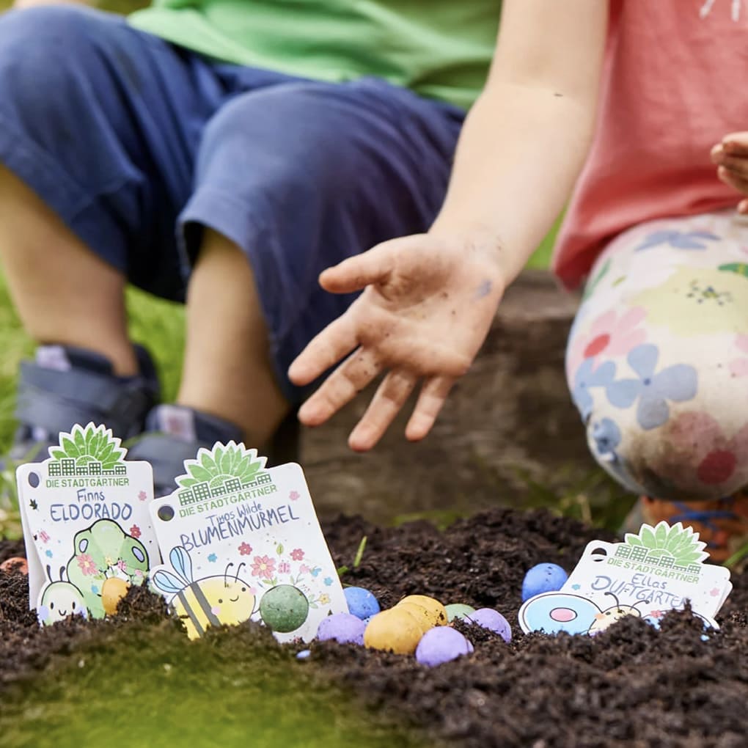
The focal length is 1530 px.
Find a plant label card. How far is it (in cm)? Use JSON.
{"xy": [631, 584], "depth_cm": 73.1}
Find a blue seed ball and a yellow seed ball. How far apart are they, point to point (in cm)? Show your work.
Blue seed ball: pixel (441, 646), depth ≈ 66.3 cm
Yellow seed ball: pixel (393, 632), depth ≈ 67.5 cm
Difference across the image ≈ 2.1 cm
Depth difference = 67.5 − 66.3 = 1.2 cm
Straight-line distance = √(difference across the image² + depth difference²) = √(2.1² + 1.2²) = 2.4 cm
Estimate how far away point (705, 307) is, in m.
0.943
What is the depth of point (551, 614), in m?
0.724
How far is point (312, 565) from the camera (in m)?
0.717
